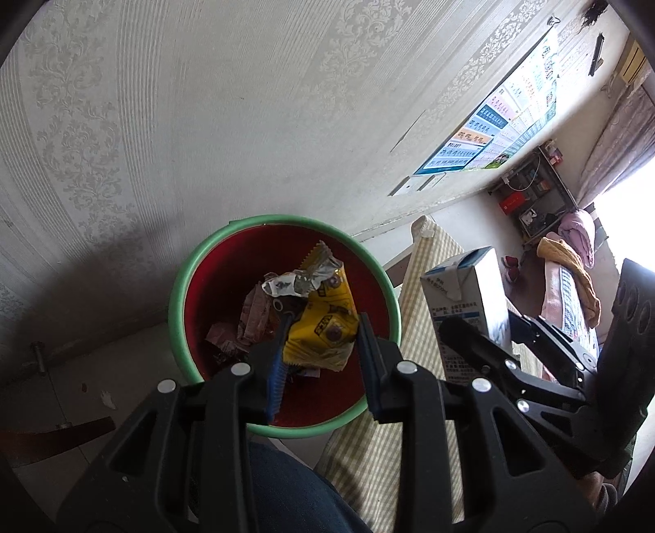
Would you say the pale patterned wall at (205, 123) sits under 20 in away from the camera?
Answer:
Yes.
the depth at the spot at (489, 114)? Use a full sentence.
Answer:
From where the picture was taken, the spot at (489, 114) is about 19.1 in away.
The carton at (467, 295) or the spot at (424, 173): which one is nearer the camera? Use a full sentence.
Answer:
Of the carton at (467, 295) and the spot at (424, 173), the shallower in depth is the carton at (467, 295).
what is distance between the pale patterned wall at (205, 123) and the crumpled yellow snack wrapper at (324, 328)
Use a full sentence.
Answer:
The actual distance between the pale patterned wall at (205, 123) and the crumpled yellow snack wrapper at (324, 328) is close to 8.4 in.
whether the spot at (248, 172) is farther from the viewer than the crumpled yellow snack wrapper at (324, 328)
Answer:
Yes.
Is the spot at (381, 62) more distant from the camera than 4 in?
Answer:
Yes.
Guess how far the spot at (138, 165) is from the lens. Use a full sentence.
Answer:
As far as I can tell, the spot at (138, 165) is 7.2 in from the camera.
